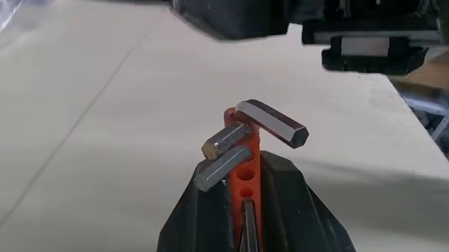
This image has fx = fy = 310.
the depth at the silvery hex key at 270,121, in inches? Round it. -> Somewhere near 3 inches.
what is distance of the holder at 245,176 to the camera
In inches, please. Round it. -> Somewhere near 3 inches.
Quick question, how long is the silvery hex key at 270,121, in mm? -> Approximately 20 millimetres.
